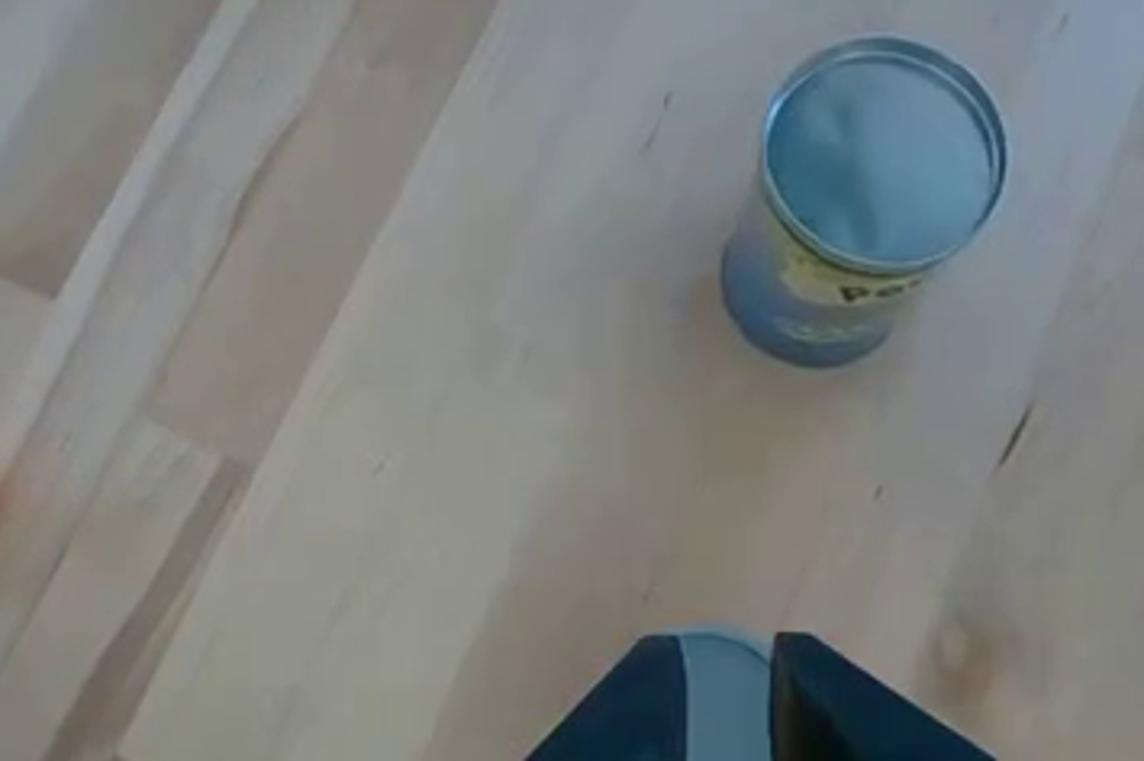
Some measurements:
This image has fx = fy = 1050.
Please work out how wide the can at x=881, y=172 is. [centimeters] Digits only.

5.9

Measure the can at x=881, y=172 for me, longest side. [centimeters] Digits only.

11.1

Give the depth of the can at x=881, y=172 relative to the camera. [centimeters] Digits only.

28.3

